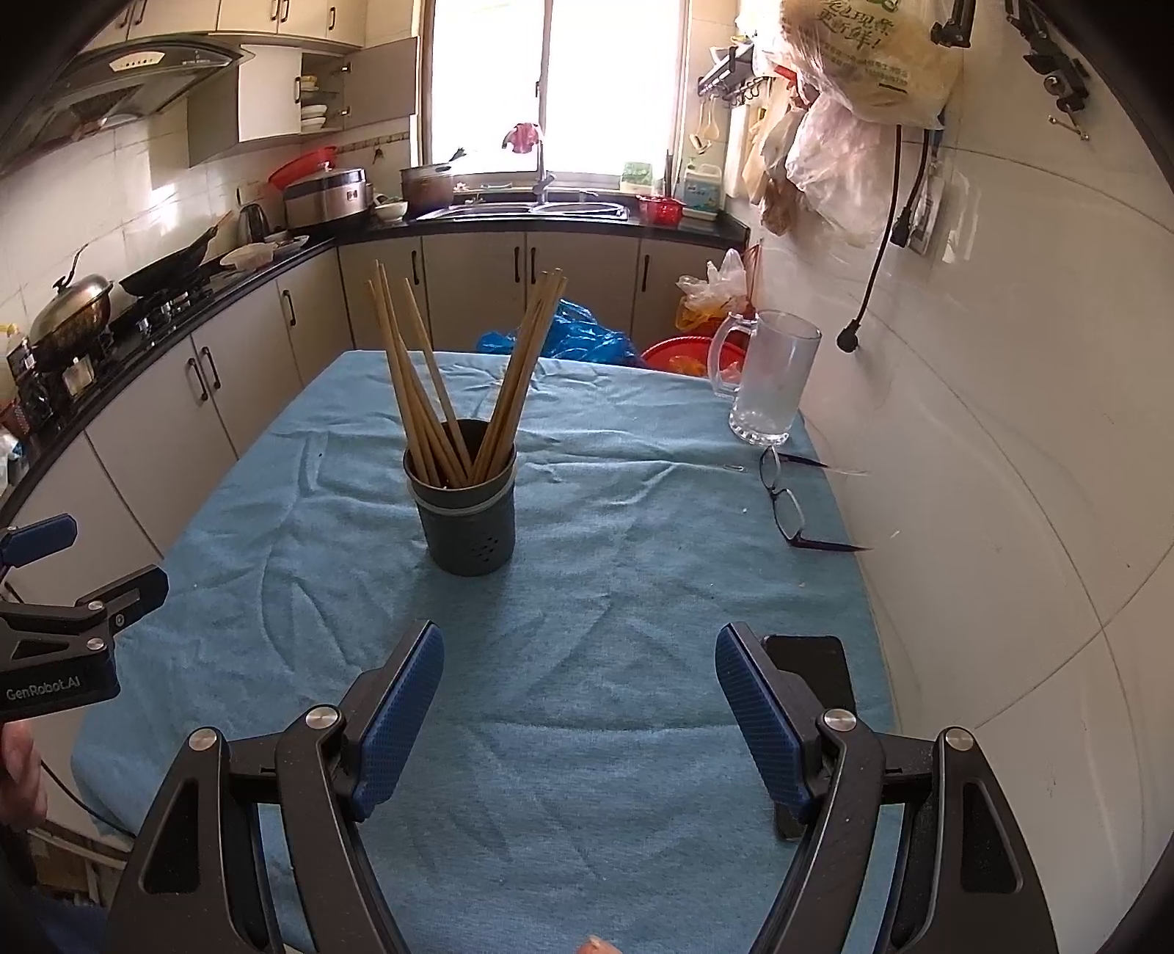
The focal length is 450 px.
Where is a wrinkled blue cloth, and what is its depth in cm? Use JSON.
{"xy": [580, 787], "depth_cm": 24.2}
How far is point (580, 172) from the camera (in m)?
1.537
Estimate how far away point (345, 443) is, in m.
0.466
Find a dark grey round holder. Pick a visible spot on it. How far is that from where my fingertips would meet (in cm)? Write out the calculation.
Where the fingertips would meet: pixel (582, 631), depth ≈ 12.9 cm
Dark grey round holder: pixel (470, 521), depth ≈ 30.7 cm
Ahead = object depth - fingertip depth = 30.7 - 12.9 = 17.8 cm
Right of the fingertips ≈ -7.6 cm
Down from the fingertips ≈ -2.7 cm
Total distance = sqrt(ahead^2 + right^2 + down^2) = sqrt(17.8^2 + (-7.6)^2 + (-2.7)^2) = 19.5 cm
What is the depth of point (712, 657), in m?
0.313
